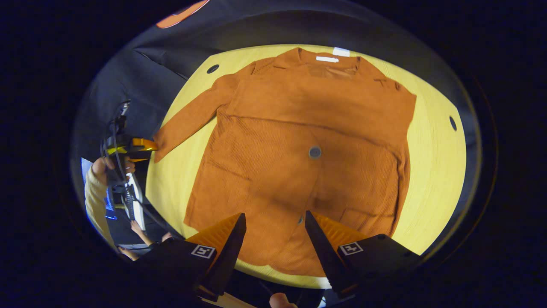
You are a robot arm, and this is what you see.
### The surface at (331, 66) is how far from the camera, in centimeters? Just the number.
24.3

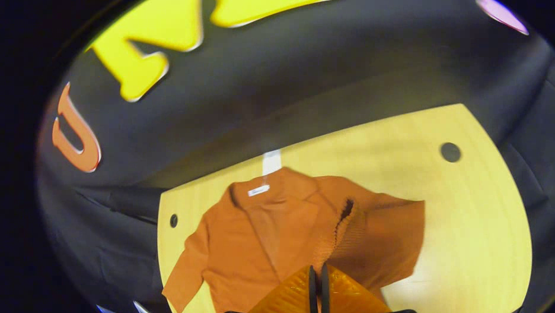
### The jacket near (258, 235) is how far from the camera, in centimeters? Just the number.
39.0

